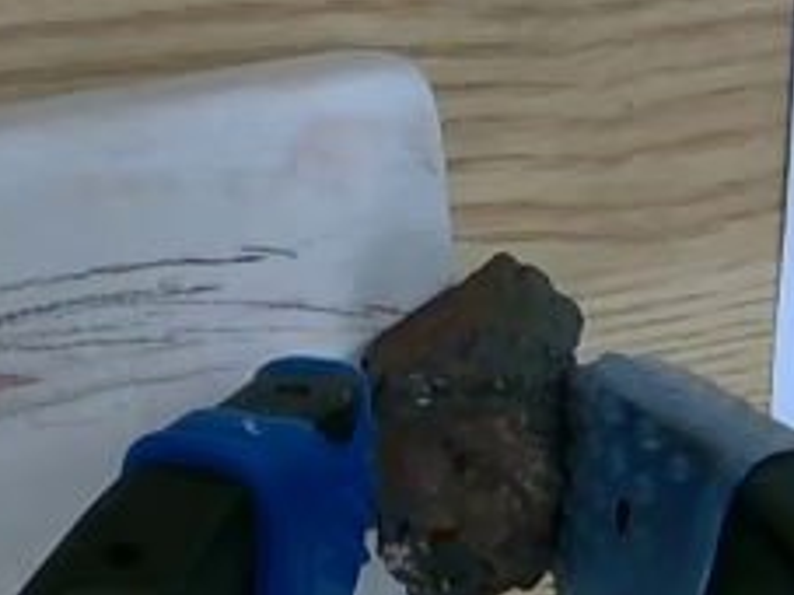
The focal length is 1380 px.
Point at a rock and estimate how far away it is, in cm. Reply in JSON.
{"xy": [473, 372], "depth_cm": 14.0}
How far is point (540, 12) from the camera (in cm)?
12.5
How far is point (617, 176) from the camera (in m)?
0.133
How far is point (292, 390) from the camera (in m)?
0.129
